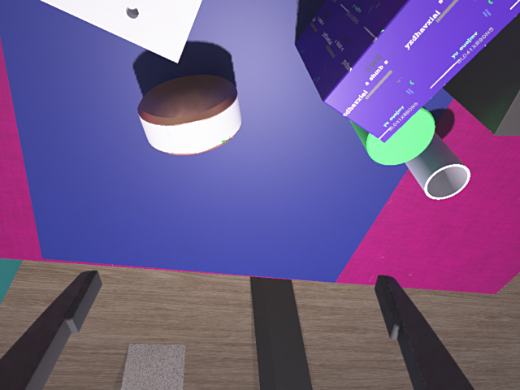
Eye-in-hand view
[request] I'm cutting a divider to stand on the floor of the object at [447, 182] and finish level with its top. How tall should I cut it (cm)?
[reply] approx. 7.1cm
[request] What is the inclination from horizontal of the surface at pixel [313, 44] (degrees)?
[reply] approx. 90°
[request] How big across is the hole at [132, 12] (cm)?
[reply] approx. 0.9cm
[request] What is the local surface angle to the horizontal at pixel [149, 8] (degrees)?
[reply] approx. 0°
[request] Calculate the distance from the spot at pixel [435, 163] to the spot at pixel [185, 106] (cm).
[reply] approx. 24.1cm
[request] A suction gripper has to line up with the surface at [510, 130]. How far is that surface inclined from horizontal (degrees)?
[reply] approx. 0°
